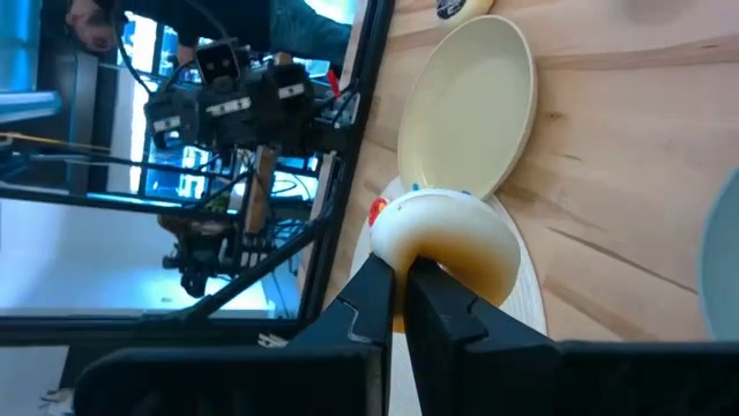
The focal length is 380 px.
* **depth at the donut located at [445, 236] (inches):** 3.7
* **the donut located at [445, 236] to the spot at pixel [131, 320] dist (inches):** 25.5
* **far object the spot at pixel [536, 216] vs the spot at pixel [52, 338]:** spot at pixel [52, 338]
